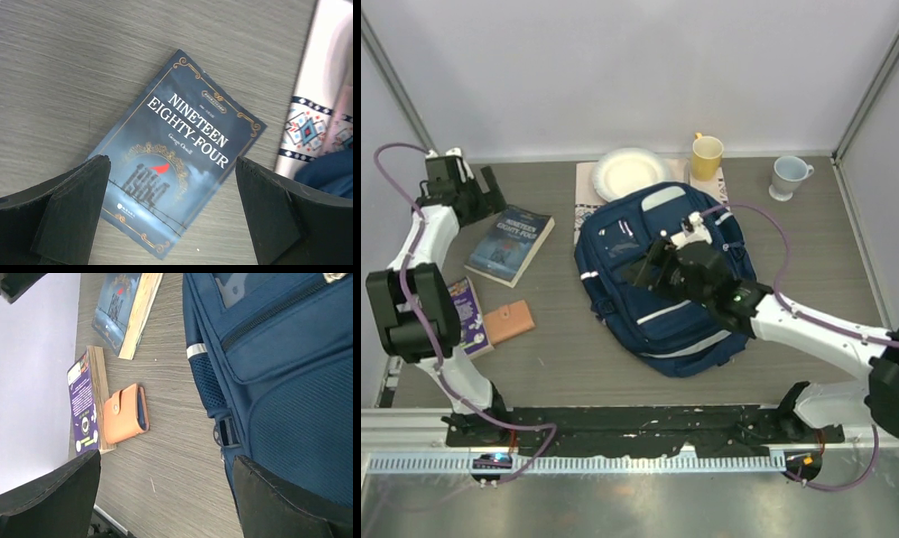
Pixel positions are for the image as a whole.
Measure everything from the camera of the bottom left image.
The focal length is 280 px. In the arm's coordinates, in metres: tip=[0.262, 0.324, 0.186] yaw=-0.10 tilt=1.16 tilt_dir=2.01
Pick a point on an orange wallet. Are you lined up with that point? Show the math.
Orange wallet: at (124, 414)
Going straight down, the gripper lands at: (270, 451)
Error right in the image ≈ -0.273 m
Error up in the image ≈ 0.043 m
Image right, in the arm's axes = (cos(yaw), sin(yaw)) = (cos(-0.10), sin(-0.10)) = (0.995, -0.100)
Image up, in the arm's axes = (-sin(yaw), cos(yaw)) = (0.100, 0.995)
Move = error right · image right + error up · image up = -0.273 · (0.995, -0.100) + 0.043 · (0.100, 0.995) = (-0.267, 0.070) m
Target = tip + move = (0.262, 0.324) + (-0.267, 0.070) = (-0.005, 0.394) m
Length of the move = √((-0.267)² + 0.070²) = 0.276 m
Lined up (within 0.02 m)? 0.276 ≥ 0.02, so no
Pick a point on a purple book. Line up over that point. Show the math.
Purple book: at (83, 407)
Going straight down, the gripper lands at: (270, 451)
Error right in the image ≈ -0.411 m
Error up in the image ≈ 0.062 m
Image right, in the arm's axes = (cos(yaw), sin(yaw)) = (cos(-0.10), sin(-0.10)) = (0.995, -0.100)
Image up, in the arm's axes = (-sin(yaw), cos(yaw)) = (0.100, 0.995)
Move = error right · image right + error up · image up = -0.411 · (0.995, -0.100) + 0.062 · (0.100, 0.995) = (-0.403, 0.103) m
Target = tip + move = (0.262, 0.324) + (-0.403, 0.103) = (-0.141, 0.427) m
Length of the move = √((-0.403)² + 0.103²) = 0.416 m
Lined up already (within 0.02 m)? 0.416 ≥ 0.02, so no
